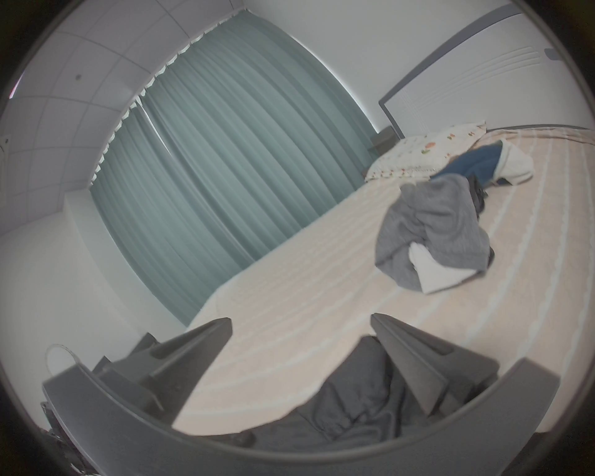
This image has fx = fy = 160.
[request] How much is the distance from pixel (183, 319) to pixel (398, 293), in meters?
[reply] 2.61m
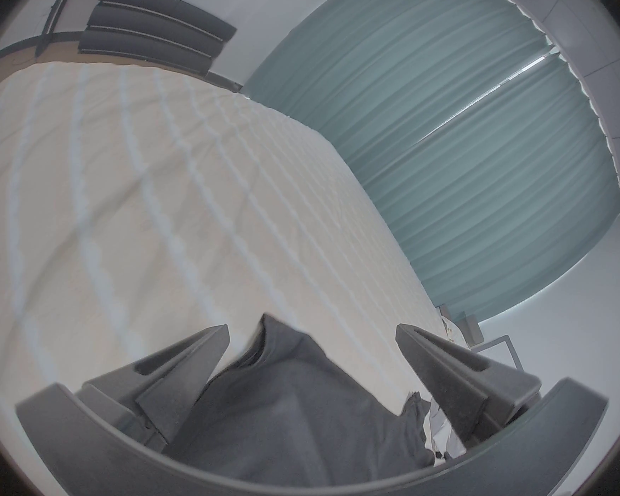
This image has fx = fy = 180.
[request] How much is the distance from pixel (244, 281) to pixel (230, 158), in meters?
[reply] 0.22m
